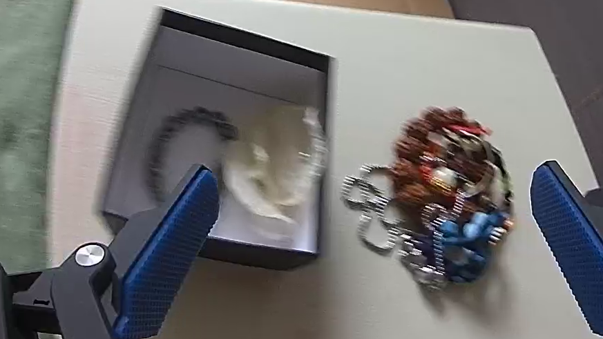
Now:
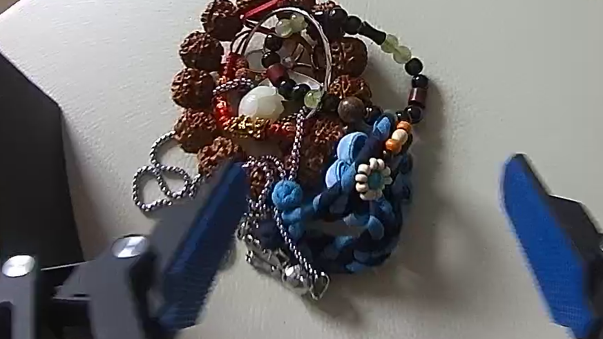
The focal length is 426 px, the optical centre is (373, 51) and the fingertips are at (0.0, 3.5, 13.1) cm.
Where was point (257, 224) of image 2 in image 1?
[418, 238]
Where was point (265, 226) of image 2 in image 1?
[423, 240]
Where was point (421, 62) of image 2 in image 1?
[512, 194]
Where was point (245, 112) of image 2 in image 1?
[440, 179]
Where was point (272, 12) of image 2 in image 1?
[464, 133]
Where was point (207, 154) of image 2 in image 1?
[413, 190]
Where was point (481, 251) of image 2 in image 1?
[505, 302]
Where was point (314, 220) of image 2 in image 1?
[453, 247]
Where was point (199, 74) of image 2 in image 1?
[418, 145]
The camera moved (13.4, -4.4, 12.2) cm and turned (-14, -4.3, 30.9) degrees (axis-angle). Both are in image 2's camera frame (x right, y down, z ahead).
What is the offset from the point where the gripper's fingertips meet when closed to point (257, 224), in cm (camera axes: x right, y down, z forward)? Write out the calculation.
Match in image 1: (418, 238)
Lens distortion: too large to triangulate
Depth by eye: about 14.4 cm
Right of the camera: about -4.3 cm
Down from the camera: about 6.4 cm
From the fingertips = (right, down, depth) - fingertips = (-4.3, 6.4, 14.4) - (0.0, 3.5, 13.1) = (-4.3, 2.9, 1.3) cm
If I closed now, would that point be between the fingertips? no
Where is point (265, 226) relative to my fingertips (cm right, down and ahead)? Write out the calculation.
Match in image 1: (423, 240)
Lens distortion: too large to triangulate
Depth by eye: about 14.3 cm
Right of the camera: about -3.9 cm
Down from the camera: about 6.4 cm
From the fingertips = (right, down, depth) - fingertips = (-3.9, 6.4, 14.3) - (0.0, 3.5, 13.1) = (-3.9, 2.9, 1.2) cm
If I closed now, would that point be between the fingertips? no
